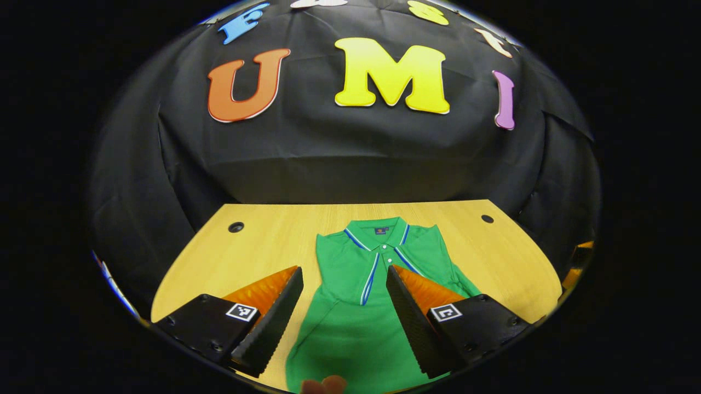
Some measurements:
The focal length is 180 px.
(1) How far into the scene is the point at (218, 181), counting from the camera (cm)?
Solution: 49.1 centimetres or so.
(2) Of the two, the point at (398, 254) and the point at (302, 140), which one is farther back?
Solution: The point at (302, 140) is the more distant one.
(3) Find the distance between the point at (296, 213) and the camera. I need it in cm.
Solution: Maybe 48.7 centimetres.
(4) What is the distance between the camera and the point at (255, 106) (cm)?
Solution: Estimated at 38.1 centimetres.
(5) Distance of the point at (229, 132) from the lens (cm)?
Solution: Its depth is about 41.0 centimetres.
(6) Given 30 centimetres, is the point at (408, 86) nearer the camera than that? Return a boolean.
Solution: false
